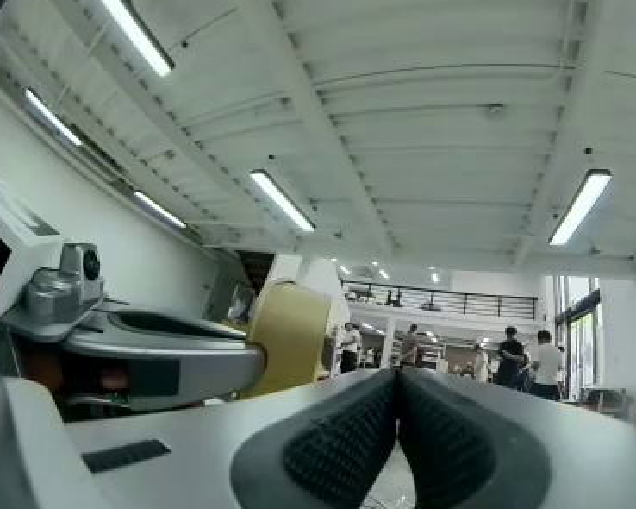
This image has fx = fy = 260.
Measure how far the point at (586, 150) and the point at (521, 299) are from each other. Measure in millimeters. Around 5476 mm, point to point.
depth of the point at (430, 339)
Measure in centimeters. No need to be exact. 631 cm or so.
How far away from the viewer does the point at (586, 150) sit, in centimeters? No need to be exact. That's 147 cm.
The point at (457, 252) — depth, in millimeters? About 4089 mm from the camera.
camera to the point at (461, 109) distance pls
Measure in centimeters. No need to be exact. Maybe 179 cm.
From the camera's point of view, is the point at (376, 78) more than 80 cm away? yep
